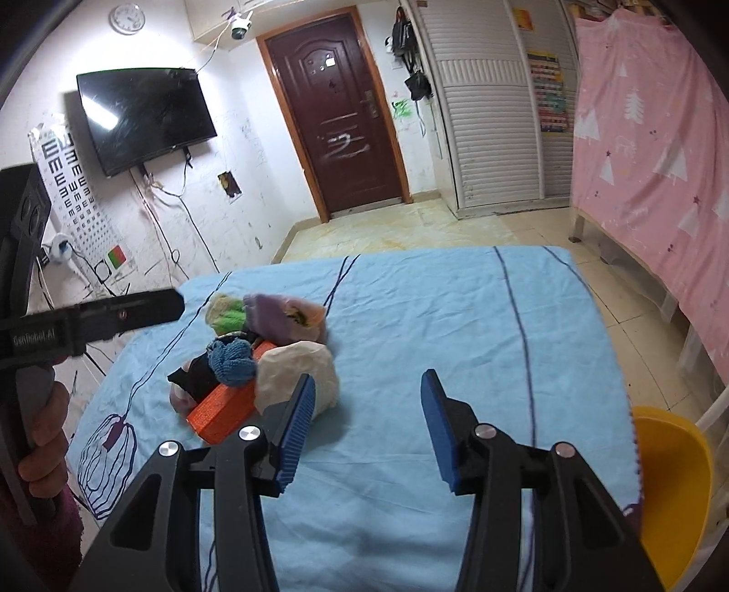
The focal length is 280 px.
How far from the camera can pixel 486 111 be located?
1425 mm

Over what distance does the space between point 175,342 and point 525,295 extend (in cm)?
37.9

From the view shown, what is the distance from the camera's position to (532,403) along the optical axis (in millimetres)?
137

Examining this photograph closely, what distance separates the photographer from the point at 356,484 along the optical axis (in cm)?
13.0

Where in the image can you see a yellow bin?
(670,483)

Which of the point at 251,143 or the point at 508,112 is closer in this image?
the point at 508,112

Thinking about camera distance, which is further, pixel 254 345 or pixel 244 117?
pixel 244 117

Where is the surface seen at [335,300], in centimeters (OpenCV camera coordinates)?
(-3.0, -1.0, 26.4)

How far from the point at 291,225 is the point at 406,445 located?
2.731m

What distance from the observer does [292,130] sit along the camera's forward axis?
6.651ft

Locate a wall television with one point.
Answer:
(141,116)

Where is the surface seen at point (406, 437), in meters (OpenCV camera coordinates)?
(0.022, 0.072, 0.146)

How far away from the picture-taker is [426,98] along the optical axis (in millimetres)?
1535

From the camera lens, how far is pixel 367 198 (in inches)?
98.96

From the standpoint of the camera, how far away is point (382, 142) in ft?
7.072

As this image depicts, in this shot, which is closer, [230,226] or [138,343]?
[138,343]

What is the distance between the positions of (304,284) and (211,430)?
0.609 feet

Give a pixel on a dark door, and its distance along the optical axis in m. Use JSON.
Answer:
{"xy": [337, 114], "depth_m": 1.990}

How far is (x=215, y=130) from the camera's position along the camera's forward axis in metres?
1.278

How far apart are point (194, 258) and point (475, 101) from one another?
197.8 cm
